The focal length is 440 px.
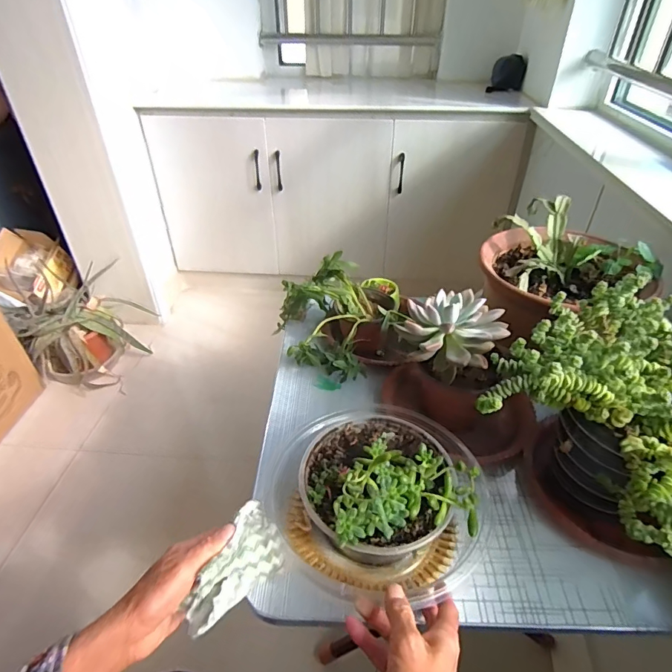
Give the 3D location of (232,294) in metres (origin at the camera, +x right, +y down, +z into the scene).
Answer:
(-0.426, -0.171, 1.810)

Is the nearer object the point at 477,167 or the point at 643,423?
the point at 643,423

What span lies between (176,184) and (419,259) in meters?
0.939

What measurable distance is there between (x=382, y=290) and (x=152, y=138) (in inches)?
45.57

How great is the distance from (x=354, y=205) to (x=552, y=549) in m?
1.300

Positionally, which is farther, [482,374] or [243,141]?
[243,141]

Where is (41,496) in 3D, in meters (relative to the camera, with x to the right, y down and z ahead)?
(-0.725, 0.395, 1.083)

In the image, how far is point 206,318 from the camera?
5.793 ft

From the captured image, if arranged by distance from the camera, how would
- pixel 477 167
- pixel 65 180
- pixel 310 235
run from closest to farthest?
pixel 65 180 → pixel 477 167 → pixel 310 235

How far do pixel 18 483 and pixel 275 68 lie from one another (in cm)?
175.1

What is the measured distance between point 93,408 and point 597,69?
174.8 centimetres

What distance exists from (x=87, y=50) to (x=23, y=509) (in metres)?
1.182

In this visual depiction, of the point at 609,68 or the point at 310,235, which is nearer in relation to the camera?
the point at 609,68

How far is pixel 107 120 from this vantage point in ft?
4.247

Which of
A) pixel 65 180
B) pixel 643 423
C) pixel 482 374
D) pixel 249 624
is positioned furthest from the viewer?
pixel 65 180

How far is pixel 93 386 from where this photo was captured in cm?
138.3

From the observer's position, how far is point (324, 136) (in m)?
1.424

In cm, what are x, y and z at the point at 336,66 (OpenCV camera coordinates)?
(0.0, -109.3, 179.7)

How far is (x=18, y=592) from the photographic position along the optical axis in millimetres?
946

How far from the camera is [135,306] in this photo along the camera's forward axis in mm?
1581

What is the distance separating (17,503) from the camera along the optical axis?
1056 millimetres

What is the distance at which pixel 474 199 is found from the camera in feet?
5.133

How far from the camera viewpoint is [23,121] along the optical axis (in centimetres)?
125.2
